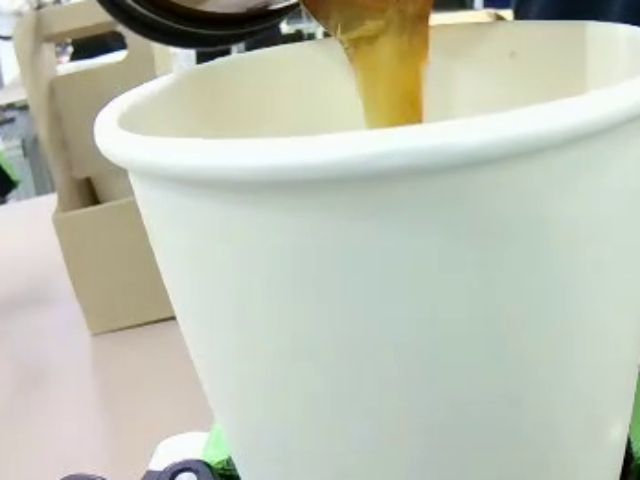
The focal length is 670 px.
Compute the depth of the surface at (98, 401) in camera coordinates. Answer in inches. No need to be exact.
15in
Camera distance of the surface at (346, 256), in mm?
66mm
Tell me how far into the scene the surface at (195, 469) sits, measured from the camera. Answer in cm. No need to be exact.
11cm
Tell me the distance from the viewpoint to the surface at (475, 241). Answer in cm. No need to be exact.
6cm
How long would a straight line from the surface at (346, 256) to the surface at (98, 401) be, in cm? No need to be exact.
36cm
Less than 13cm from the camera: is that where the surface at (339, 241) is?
yes
